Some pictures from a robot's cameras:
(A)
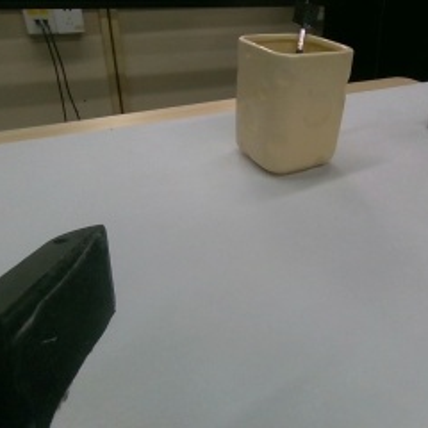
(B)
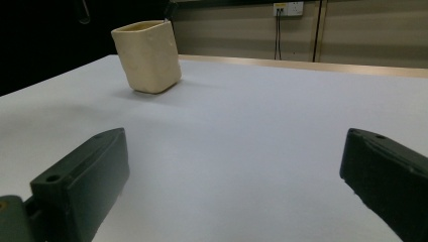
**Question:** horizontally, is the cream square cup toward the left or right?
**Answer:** left

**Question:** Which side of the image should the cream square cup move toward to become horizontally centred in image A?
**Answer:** left

